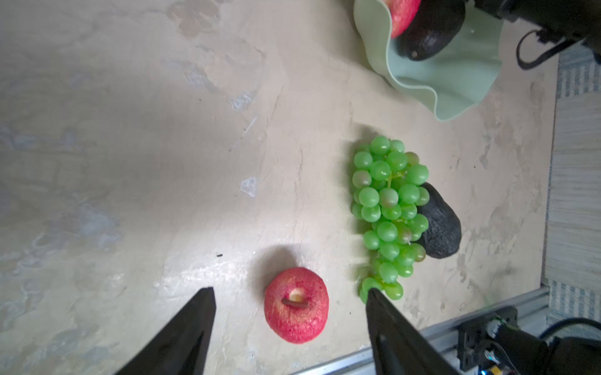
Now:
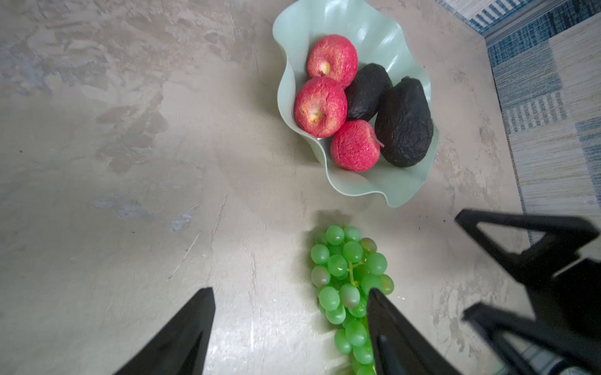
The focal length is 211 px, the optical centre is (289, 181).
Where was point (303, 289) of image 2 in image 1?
[340, 192]
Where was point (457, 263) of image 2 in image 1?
[476, 209]
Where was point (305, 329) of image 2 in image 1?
[338, 226]
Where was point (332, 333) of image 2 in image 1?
[361, 235]
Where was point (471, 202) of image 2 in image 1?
[503, 156]
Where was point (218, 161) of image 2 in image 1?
[277, 49]
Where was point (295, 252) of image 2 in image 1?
[338, 158]
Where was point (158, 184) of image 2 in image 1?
[222, 58]
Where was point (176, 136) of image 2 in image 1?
[240, 11]
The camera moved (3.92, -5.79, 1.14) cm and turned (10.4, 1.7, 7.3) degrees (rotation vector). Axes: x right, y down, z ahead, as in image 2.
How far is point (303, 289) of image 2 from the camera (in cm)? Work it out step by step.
Match in image 1: (340, 192)
Lens distortion: small, but non-square pixels can throw off triangulation
Depth by eye ≈ 21.9 cm
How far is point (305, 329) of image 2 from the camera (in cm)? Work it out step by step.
Match in image 1: (338, 226)
Lens distortion: small, but non-square pixels can throw off triangulation
Depth by eye ≈ 21.3 cm
